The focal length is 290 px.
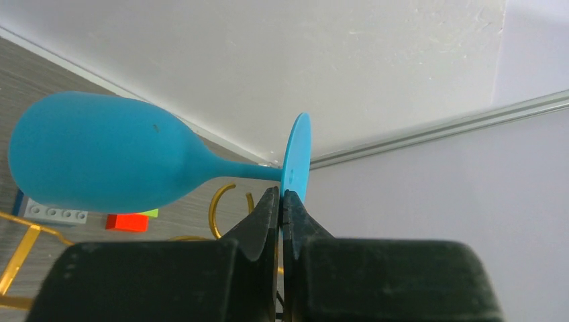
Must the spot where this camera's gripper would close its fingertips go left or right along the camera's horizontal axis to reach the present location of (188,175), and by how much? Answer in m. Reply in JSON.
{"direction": "left", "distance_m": 0.041}

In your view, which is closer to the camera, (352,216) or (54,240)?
(54,240)

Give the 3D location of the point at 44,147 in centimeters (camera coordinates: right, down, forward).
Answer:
(-9.6, -0.6, 11.5)

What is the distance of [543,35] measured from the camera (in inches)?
18.36

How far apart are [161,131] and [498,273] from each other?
0.745 meters

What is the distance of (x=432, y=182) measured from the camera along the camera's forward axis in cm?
72.7

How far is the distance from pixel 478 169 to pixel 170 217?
0.693 m

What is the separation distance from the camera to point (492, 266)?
0.618 metres

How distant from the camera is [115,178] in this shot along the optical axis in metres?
0.121

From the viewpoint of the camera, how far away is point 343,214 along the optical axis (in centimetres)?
82.4

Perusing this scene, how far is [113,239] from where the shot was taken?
0.432 metres

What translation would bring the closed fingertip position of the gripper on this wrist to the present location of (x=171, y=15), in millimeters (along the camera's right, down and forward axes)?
(-151, -217, 242)

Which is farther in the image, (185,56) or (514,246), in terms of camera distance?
(514,246)

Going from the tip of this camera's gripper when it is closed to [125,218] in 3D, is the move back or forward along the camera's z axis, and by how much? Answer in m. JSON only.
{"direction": "forward", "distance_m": 0.282}

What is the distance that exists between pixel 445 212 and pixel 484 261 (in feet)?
0.422

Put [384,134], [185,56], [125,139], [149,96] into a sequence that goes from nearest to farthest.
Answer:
[125,139], [185,56], [149,96], [384,134]

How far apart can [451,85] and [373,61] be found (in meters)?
0.201

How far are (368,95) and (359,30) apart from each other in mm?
183

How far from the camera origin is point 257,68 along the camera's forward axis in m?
0.502

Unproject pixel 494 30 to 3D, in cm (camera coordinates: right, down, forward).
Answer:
(33.1, -20.7, 45.1)

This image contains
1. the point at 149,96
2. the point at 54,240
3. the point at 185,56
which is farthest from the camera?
the point at 149,96

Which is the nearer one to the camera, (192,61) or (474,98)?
(192,61)

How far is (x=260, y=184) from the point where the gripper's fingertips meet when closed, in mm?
666

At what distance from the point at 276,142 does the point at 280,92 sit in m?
0.224

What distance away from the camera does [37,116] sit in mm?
119

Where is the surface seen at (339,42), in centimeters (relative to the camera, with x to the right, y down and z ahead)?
(8.7, -18.9, 45.7)

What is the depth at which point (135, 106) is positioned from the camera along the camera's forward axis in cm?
13.6
